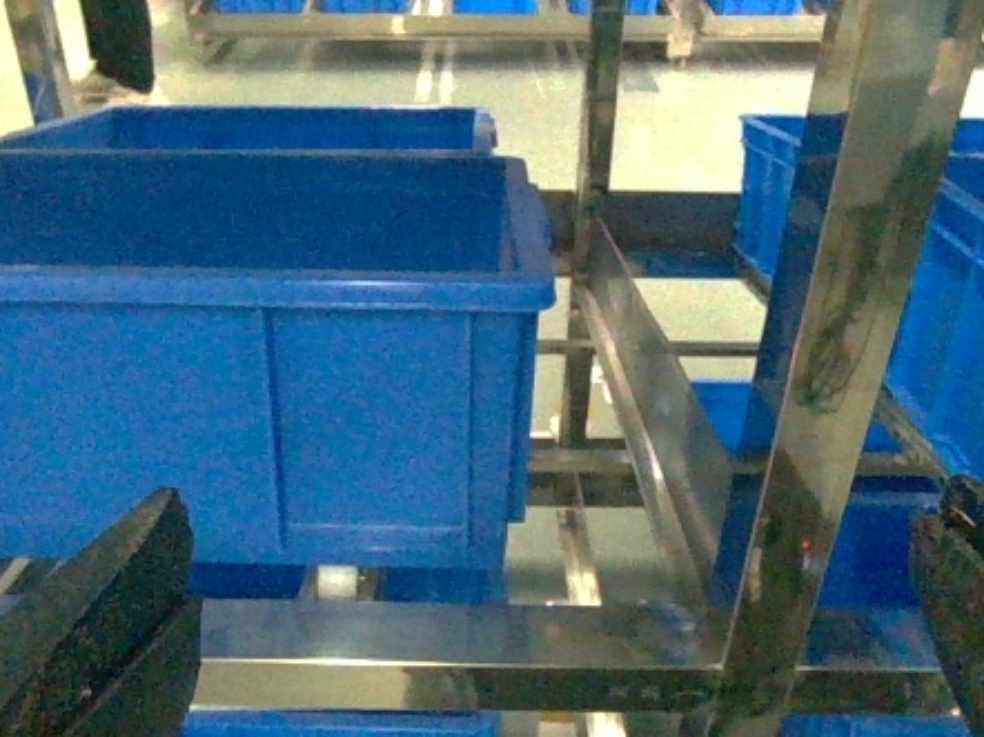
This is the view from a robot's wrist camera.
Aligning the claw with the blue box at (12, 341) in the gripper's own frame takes 23.5 centimetres left and 16.9 centimetres down.
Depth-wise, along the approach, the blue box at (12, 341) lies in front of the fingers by 28.7 centimetres.
